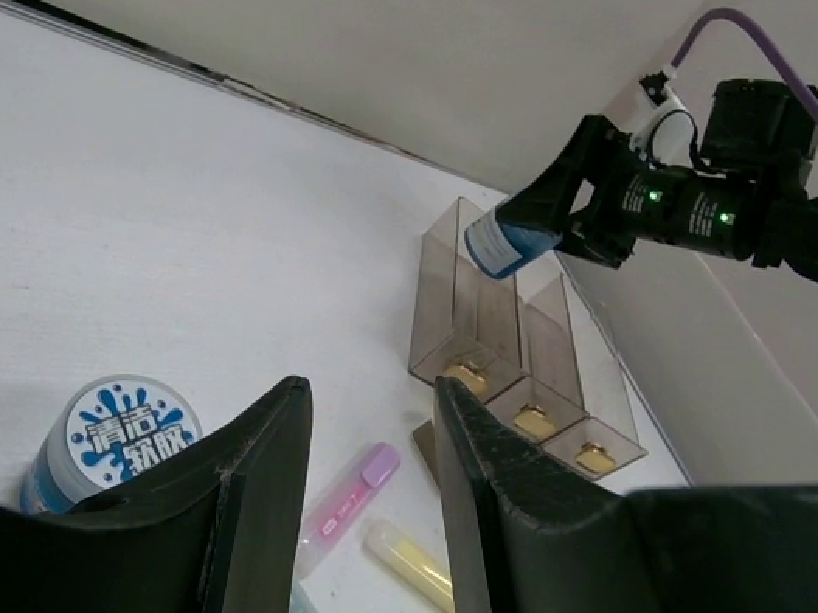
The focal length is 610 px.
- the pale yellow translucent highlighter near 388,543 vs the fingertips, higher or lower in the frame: lower
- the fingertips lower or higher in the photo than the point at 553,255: lower
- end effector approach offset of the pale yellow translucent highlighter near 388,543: 2.2 in
